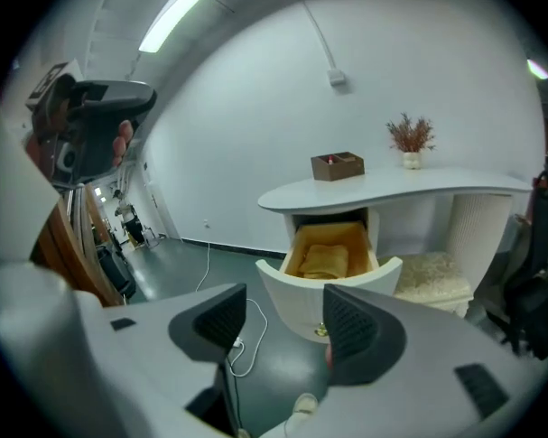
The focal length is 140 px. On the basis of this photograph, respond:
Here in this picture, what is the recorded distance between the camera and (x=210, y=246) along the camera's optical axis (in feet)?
6.12

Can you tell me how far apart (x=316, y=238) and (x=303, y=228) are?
6.7 cm

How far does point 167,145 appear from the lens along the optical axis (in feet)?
5.07

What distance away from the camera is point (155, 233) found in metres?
3.49

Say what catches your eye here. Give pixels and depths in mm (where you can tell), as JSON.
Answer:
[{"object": "folded yellow cloth", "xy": [328, 260], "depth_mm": 412}, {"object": "drawer", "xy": [300, 294]}]

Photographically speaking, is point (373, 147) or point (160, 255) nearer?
point (373, 147)

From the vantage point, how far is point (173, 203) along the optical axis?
2.00m

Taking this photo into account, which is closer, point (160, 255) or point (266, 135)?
point (266, 135)

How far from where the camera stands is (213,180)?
1.34 meters

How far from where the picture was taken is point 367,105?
527mm

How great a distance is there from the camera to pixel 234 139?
1030 millimetres

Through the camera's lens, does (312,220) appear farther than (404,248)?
No

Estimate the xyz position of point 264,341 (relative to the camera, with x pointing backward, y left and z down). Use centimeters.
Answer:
(-63.0, 6.0, 70.9)

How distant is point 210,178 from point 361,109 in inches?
55.92

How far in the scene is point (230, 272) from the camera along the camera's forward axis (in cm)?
129.1

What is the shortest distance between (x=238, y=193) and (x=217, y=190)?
0.31m

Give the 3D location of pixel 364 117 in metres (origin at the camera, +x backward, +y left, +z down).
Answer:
(-0.570, -0.508, -0.578)

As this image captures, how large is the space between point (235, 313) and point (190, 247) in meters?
2.44
